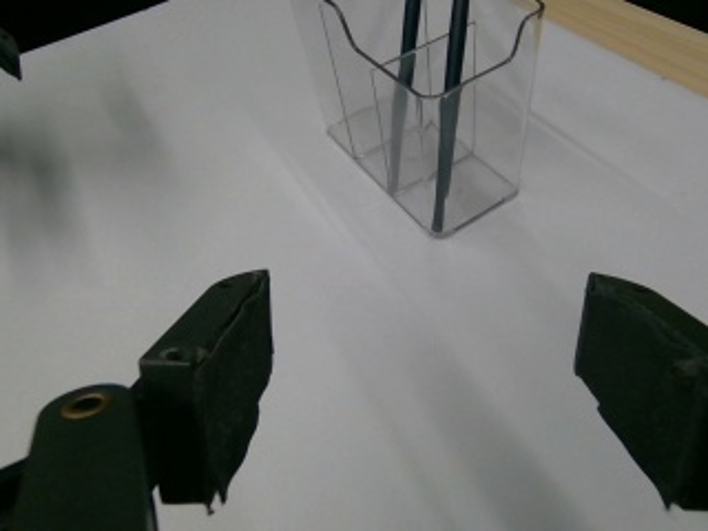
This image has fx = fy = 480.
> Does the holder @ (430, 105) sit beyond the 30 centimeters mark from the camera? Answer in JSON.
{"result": false}
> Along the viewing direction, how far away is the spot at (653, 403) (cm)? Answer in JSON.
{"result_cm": 7}
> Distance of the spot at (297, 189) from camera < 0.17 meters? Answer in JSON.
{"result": false}
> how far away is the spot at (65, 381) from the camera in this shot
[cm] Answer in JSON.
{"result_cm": 24}
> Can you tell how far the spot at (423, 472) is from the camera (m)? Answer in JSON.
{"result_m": 0.19}
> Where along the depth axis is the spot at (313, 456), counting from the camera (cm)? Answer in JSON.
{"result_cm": 20}
